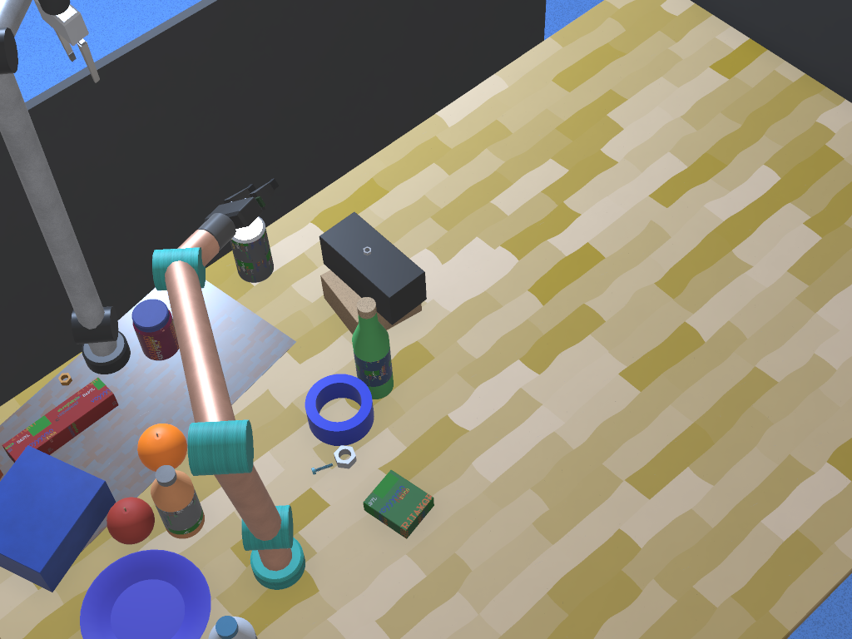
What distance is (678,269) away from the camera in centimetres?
230.0

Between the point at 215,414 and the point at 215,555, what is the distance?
1.782 ft

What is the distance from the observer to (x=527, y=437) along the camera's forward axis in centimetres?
211.1

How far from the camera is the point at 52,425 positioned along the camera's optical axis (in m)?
2.111

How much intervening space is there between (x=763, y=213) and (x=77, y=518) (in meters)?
1.325

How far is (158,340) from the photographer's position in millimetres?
2170

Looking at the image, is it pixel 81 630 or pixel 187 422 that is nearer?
pixel 81 630

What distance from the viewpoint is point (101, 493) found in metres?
2.012

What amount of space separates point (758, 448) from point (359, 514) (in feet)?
2.155

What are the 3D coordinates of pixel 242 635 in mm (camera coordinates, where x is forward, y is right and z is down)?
(1789, -256, 441)

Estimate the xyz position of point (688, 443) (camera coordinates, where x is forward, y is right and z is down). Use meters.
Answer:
(2.094, 0.429, 0.202)

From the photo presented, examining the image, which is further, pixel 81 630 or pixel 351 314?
pixel 351 314

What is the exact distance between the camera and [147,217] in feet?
8.601

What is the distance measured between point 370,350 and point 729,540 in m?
0.635

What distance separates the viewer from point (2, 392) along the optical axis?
2.644m

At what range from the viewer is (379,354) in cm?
206.0

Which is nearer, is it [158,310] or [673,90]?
[158,310]

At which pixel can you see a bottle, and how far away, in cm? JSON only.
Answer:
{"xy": [177, 502], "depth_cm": 193.7}
